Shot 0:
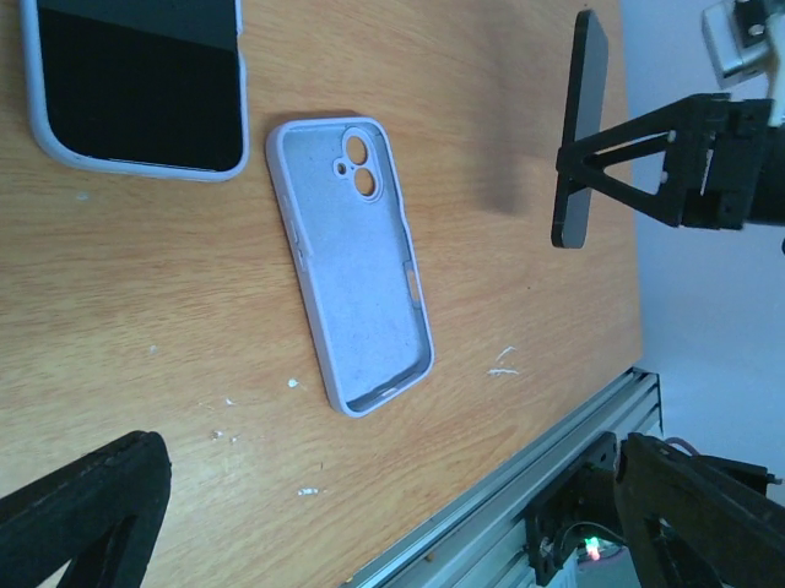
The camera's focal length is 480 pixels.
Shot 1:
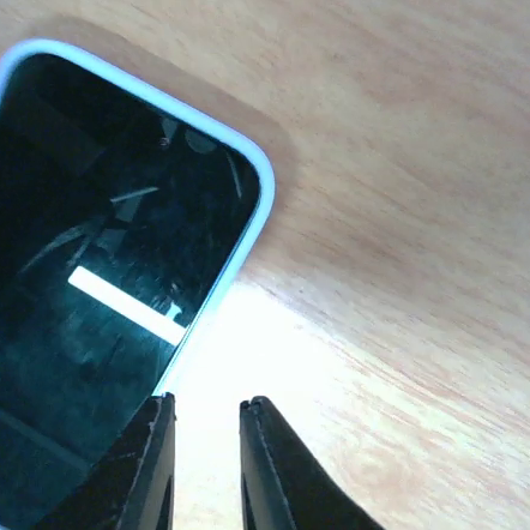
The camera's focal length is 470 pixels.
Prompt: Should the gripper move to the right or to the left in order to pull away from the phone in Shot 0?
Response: right

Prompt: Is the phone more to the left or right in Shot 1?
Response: left

